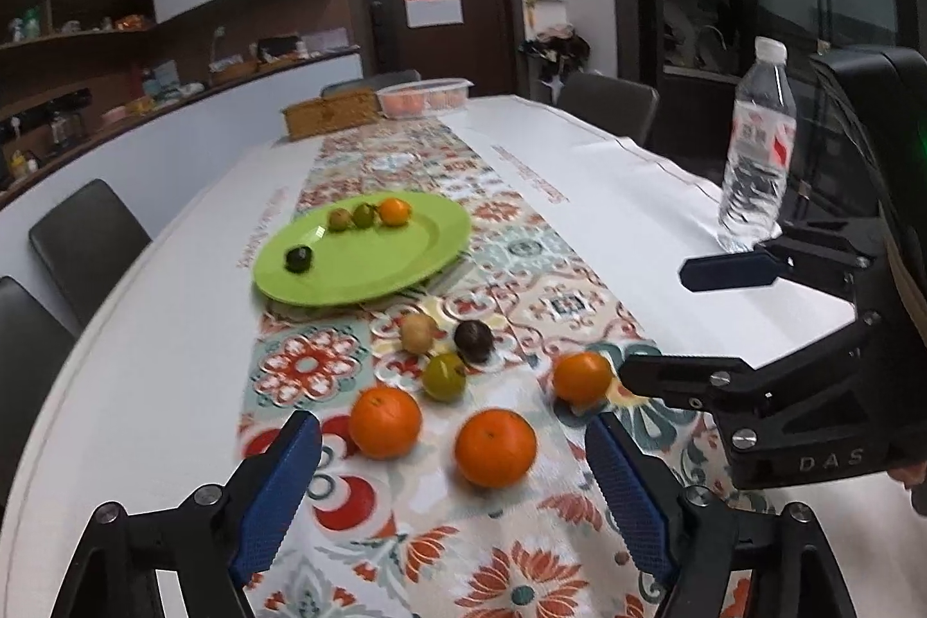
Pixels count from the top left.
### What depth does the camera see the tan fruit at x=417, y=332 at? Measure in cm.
The depth of the tan fruit at x=417, y=332 is 25.4 cm.

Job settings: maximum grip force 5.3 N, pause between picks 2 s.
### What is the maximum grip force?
The maximum grip force is 5.3 N.

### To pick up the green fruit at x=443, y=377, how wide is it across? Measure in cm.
To grasp the green fruit at x=443, y=377, the gripper must open about 2.7 cm.

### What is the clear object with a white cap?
It is a plastic bottle with a red and white label.

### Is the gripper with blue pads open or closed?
The gripper is open.

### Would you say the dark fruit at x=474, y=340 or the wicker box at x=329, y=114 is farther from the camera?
In this photo, of the dark fruit at x=474, y=340 and the wicker box at x=329, y=114, the more distant one is the wicker box.

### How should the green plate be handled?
Keep it level when lifting it so the small round items on it don't roll off.

